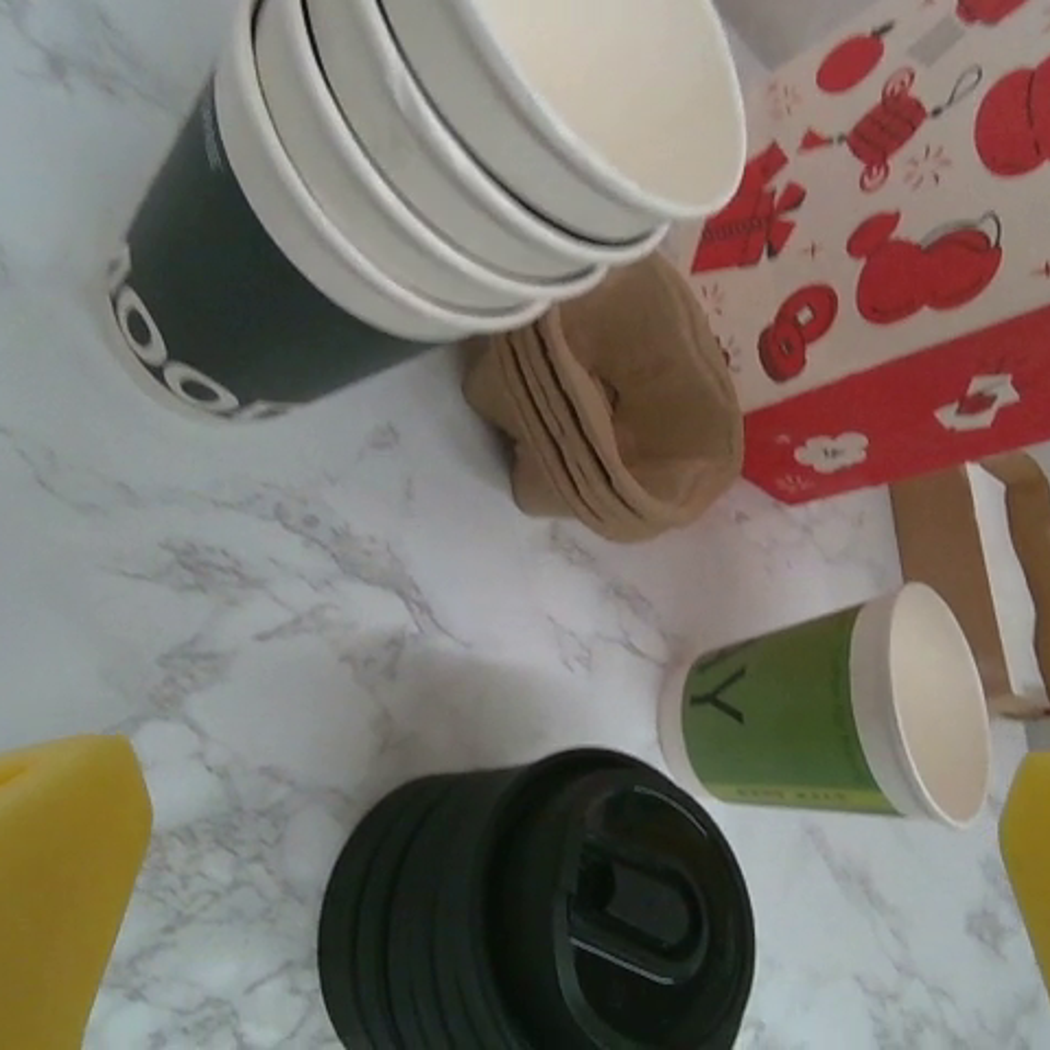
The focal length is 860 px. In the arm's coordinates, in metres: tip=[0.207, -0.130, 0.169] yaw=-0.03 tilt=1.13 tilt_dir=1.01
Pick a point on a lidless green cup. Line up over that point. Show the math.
Lidless green cup: pixel (856, 712)
Spot straight below the gripper: (67, 817)
Gap right in the image ≈ 0.211 m
Gap up in the image ≈ 0.042 m
Image right, in the arm's axes = (cos(yaw), sin(yaw)) = (cos(-0.03), sin(-0.03)) = (1.000, -0.030)
Image up, in the arm's axes = (-sin(yaw), cos(yaw)) = (0.030, 1.000)
Move = gap right * image right + gap up * image up = 0.211 * (1.000, -0.030) + 0.042 * (0.030, 1.000) = (0.212, 0.036) m
New position = tip + move = (0.207, -0.130) + (0.212, 0.036) = (0.419, -0.094) m
Length of the move = sqrt(0.212^2 + 0.036^2) = 0.215 m
Lined up before moving (within 0.02 m)? 0.215 >= 0.02, so no
